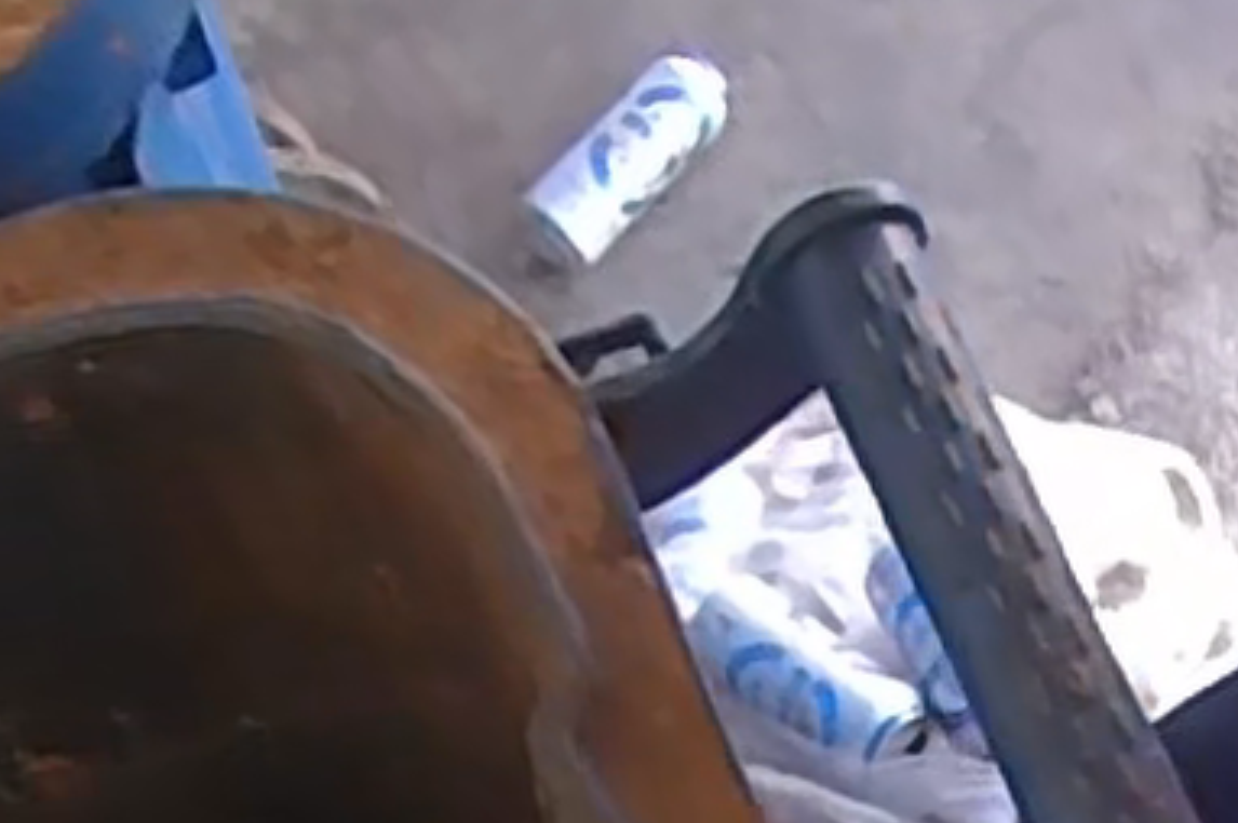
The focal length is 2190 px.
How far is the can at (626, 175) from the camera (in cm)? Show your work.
Edges: (719, 69), (535, 255)
Real span ≈ 18.2 cm
Span in the image = √((719 − 535)² + (255 − 69)²) = 262 px
Distance from the camera = focal length × real span ÷ span in the image = 2190 × 18.2 ÷ 262 = 152.1 cm
